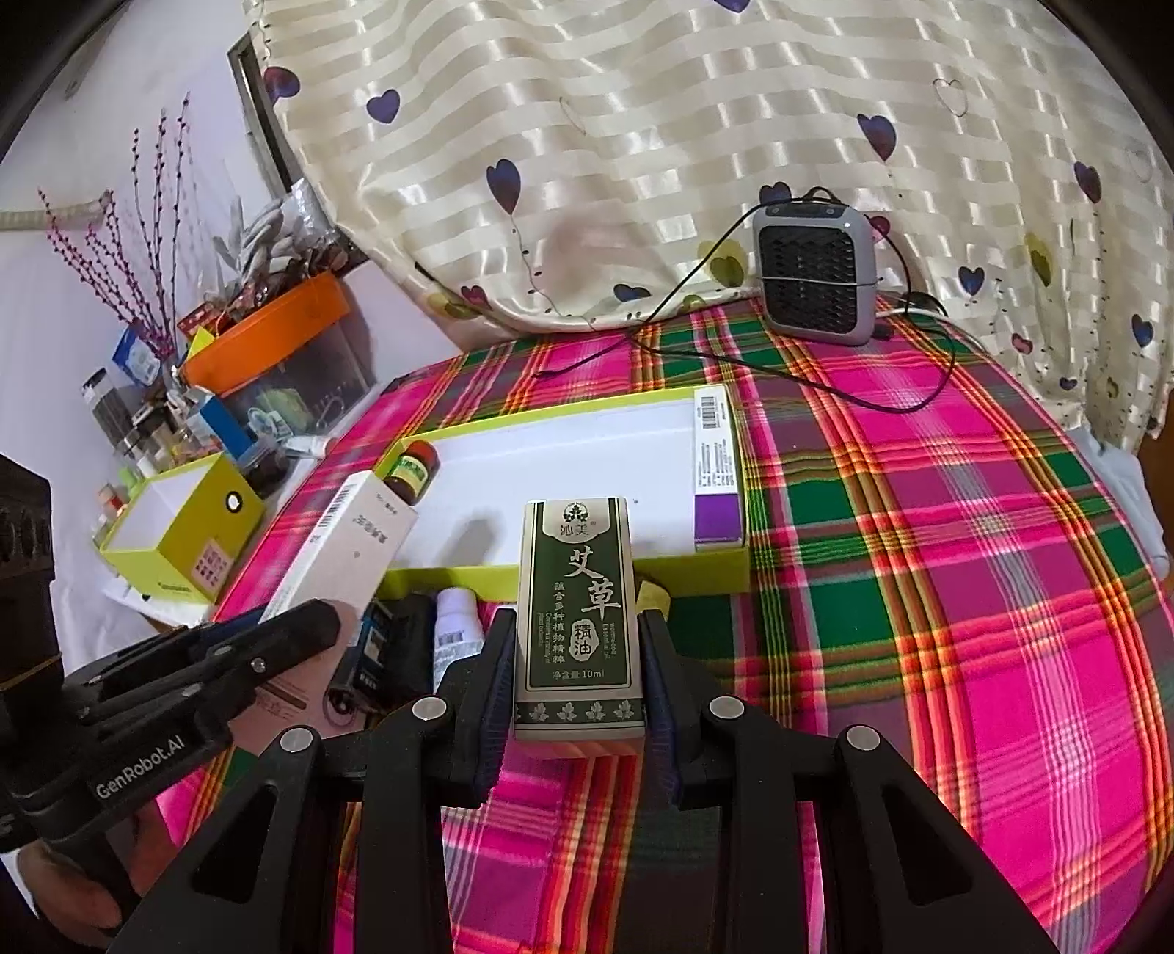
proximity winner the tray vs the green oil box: the green oil box
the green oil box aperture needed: 29 mm
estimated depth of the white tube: 218 mm
